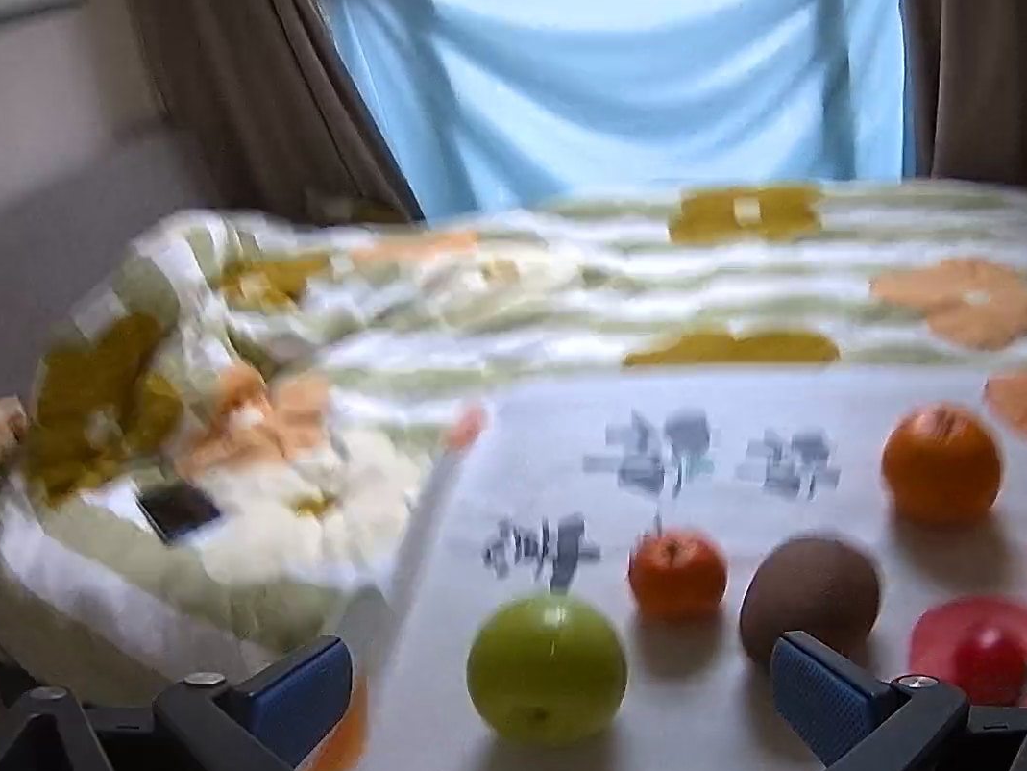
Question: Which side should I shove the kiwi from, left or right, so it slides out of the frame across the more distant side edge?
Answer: right

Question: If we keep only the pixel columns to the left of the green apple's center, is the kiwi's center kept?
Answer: no

